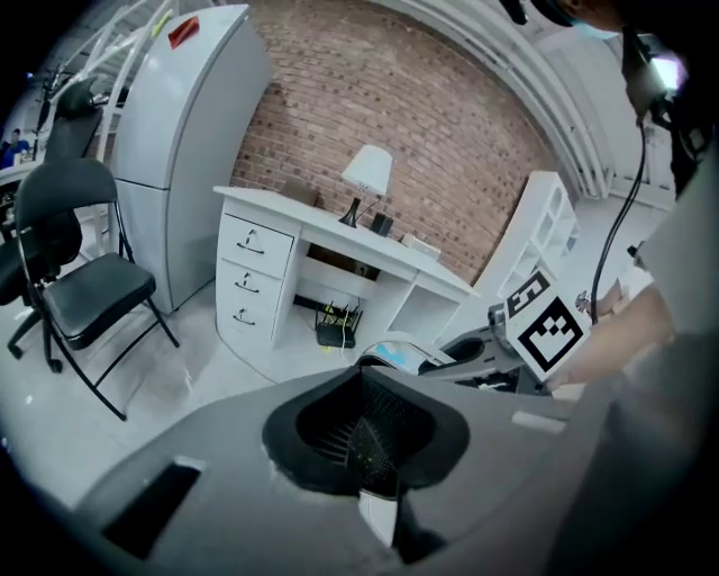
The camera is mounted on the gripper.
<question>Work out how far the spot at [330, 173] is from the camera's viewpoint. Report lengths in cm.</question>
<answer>94.9 cm</answer>
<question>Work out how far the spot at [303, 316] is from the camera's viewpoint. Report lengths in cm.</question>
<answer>119.4 cm</answer>
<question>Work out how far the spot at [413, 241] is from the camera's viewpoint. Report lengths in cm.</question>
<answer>105.5 cm</answer>
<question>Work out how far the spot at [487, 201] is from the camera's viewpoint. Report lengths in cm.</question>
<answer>111.3 cm</answer>
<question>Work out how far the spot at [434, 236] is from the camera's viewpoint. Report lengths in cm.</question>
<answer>121.1 cm</answer>
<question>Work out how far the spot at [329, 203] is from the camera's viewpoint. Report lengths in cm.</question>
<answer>103.0 cm</answer>
